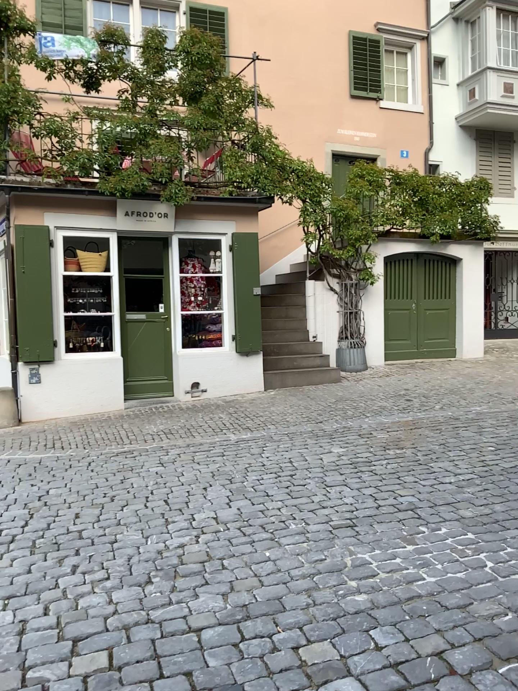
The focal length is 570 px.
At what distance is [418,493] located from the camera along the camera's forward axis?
13.0 feet

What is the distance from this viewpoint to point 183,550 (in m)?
3.19

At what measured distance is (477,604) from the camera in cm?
253

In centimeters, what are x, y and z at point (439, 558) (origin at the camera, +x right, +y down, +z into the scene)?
(93, 112, 297)

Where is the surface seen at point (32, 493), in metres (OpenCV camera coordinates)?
(-1.69, 1.12, 4.25)

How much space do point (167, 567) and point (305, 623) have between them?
2.90 ft

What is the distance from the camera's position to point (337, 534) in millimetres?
3326

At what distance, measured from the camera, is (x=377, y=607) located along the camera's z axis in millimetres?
2543

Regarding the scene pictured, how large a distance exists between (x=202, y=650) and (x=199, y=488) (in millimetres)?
1983

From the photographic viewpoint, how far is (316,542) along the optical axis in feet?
10.6

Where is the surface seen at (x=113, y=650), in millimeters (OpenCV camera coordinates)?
(-594, 1243, 2320)

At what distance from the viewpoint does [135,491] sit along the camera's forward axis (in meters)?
4.24

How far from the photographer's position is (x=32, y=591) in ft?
9.23

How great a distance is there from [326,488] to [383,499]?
438 millimetres

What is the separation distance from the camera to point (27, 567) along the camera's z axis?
3.08 metres
